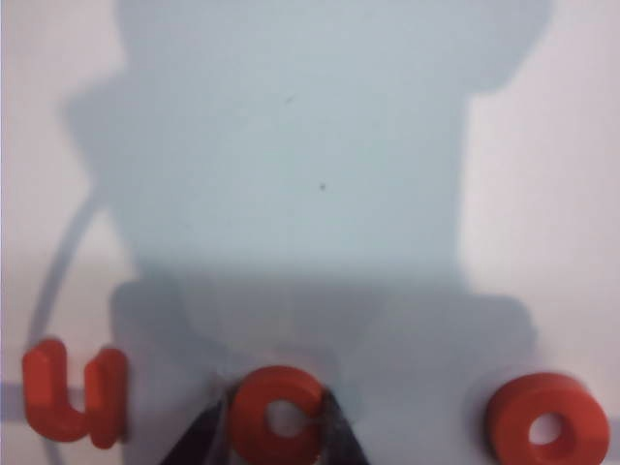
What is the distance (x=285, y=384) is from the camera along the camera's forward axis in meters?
0.093

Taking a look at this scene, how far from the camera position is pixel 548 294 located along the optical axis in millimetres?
91

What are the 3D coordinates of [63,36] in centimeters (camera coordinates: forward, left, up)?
(8.5, 4.8, 3.7)

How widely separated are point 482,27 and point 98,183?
0.263 ft

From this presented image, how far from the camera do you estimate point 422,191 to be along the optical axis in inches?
3.44

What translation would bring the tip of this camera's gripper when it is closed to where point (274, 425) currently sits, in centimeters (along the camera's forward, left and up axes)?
(0.2, 0.0, -0.6)

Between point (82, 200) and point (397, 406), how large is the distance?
3.19 inches

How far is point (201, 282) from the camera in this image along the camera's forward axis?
0.095 metres

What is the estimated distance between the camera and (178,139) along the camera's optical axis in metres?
0.088

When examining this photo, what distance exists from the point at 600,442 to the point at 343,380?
0.055 m

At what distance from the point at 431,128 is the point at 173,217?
0.180ft

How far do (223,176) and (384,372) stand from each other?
0.054 meters

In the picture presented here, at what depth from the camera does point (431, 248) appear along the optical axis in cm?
9.0

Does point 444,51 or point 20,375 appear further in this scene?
point 20,375

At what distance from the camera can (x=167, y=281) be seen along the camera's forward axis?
95 millimetres

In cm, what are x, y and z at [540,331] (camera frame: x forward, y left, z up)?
(9.3, -4.7, -2.1)

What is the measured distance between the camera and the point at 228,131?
0.087 metres

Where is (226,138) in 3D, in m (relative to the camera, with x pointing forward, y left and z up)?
(0.087, 0.018, 0.018)

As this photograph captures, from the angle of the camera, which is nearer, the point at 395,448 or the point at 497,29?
the point at 497,29

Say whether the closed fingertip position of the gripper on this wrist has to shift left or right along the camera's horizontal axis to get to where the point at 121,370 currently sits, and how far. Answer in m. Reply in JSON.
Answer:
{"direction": "left", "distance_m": 0.034}

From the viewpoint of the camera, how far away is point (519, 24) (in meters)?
0.080

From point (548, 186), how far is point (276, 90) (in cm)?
5.6

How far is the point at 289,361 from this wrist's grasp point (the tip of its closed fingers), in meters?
0.009
